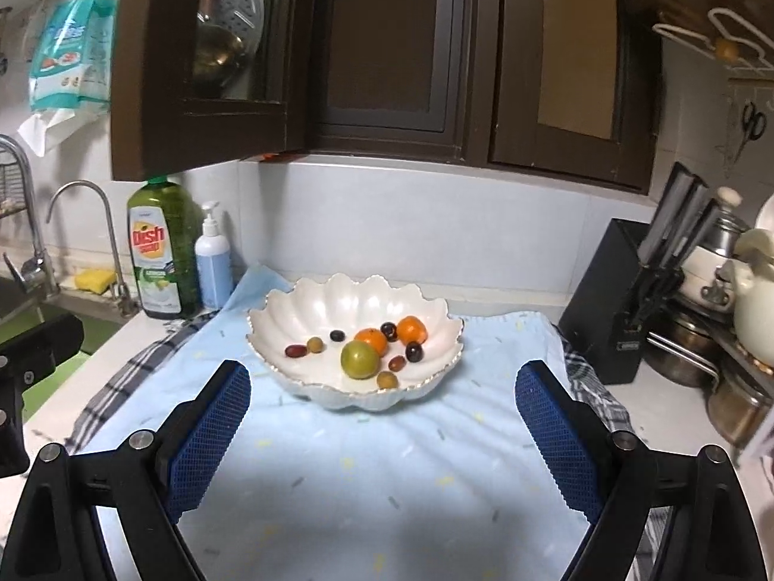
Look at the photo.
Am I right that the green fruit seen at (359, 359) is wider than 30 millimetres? yes
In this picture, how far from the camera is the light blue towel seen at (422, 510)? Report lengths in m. 0.280
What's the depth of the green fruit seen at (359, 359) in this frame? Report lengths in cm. 43.8
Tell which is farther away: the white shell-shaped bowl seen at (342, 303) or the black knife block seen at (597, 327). white shell-shaped bowl
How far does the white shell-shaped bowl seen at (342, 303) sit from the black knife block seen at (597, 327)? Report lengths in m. 0.399
